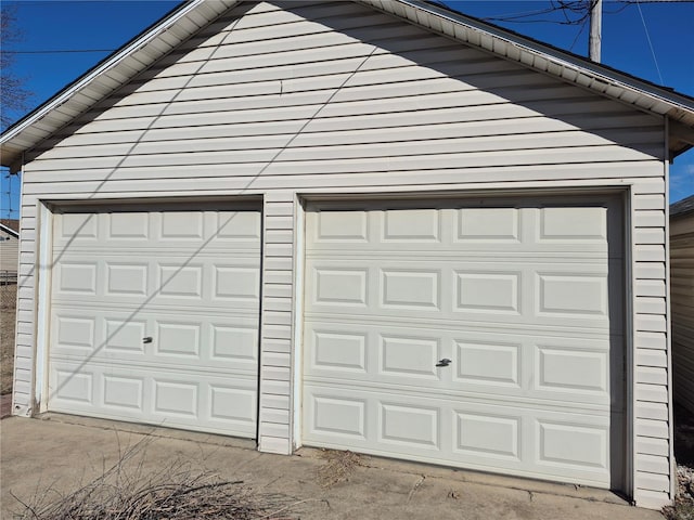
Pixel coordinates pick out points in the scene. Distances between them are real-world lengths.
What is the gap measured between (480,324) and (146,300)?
3642 millimetres

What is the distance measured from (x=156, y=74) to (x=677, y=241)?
731cm

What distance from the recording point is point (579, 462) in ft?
13.4

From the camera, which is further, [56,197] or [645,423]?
[56,197]

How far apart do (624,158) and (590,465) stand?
8.42ft

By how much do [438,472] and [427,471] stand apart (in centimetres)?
10

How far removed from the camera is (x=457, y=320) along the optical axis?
4461 mm

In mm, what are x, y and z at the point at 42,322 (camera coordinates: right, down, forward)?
(-3616, 741, 5762)

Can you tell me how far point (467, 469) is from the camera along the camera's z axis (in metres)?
4.36

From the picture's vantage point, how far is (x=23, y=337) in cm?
573

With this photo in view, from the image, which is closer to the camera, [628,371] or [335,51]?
[628,371]

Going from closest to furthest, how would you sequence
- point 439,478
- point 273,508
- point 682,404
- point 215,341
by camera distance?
point 273,508 → point 439,478 → point 215,341 → point 682,404

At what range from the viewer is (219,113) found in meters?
5.12

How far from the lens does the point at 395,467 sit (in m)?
4.45

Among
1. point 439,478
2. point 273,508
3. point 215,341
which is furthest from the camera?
point 215,341

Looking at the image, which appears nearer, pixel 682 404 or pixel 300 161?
pixel 300 161

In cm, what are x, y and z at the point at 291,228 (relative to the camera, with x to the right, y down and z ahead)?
(-55, -32, 481)

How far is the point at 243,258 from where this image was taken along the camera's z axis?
5.12 meters

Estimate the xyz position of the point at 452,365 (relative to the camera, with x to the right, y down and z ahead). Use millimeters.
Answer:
(972, 972, 4457)

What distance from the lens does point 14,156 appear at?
592 cm

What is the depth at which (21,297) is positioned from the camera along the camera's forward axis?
5770 mm

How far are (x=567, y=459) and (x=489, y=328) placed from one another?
4.13ft

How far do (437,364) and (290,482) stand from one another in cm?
166
